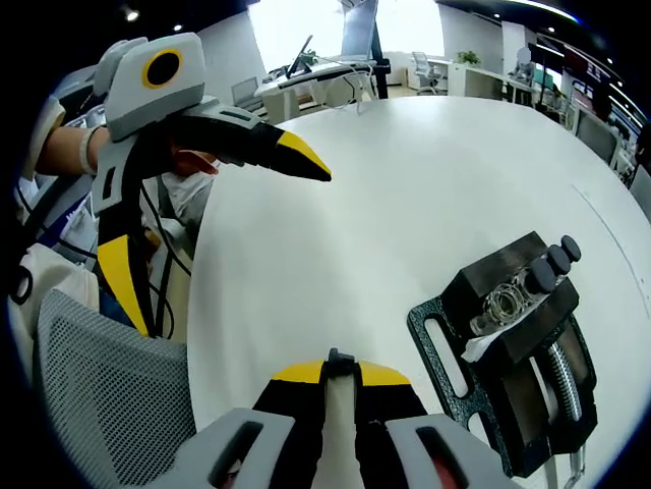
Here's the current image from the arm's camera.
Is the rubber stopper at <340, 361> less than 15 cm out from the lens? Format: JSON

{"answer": true}

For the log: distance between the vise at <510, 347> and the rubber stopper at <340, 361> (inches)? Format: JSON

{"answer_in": 3.8}

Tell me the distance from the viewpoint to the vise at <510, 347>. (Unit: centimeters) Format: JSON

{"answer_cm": 7.2}

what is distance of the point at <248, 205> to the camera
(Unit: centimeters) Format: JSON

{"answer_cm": 24.7}

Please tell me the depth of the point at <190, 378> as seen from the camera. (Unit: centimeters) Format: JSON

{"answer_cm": 13.1}

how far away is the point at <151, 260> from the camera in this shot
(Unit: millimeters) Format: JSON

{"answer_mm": 1230}

